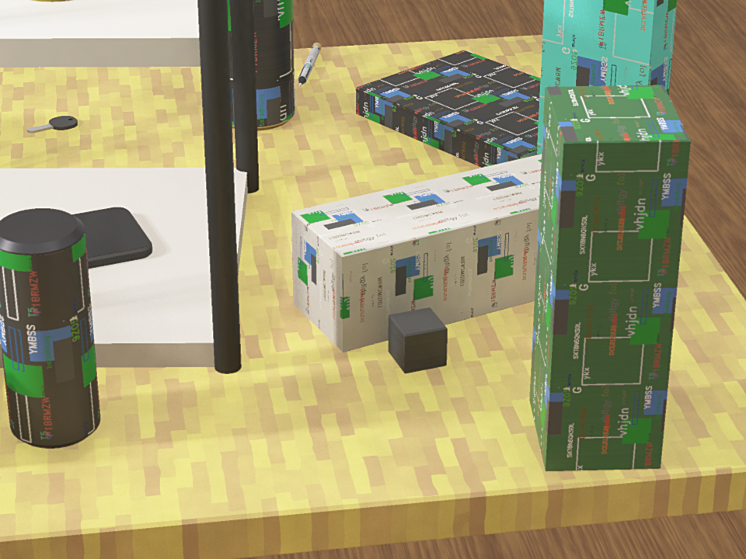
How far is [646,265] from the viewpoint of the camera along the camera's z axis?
0.970 meters

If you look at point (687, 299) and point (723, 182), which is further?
point (723, 182)

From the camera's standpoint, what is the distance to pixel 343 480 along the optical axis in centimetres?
102.3

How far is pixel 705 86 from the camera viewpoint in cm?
343.3

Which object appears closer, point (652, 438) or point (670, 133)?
point (670, 133)

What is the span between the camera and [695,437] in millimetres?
1063

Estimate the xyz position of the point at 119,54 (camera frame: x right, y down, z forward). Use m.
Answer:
(-0.145, -0.129, 1.033)

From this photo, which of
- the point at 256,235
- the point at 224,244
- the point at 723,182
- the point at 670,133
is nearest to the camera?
the point at 670,133

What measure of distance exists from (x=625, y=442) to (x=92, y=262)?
393 mm

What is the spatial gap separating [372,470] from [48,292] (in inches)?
8.22

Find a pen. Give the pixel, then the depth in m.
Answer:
(309, 64), 1.567 m

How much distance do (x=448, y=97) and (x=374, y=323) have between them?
1.184 feet

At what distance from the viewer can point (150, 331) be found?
3.727 ft

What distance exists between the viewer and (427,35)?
12.051 feet

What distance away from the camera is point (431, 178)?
1379 mm

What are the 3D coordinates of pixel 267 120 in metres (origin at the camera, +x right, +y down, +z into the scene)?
(-0.085, -0.128, 1.452)

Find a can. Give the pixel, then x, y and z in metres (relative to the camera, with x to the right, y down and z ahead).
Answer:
(47, 328), at (-0.182, 0.028, 1.009)

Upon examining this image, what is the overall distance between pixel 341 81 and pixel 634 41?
35.3cm

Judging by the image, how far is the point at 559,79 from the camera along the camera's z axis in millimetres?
1320
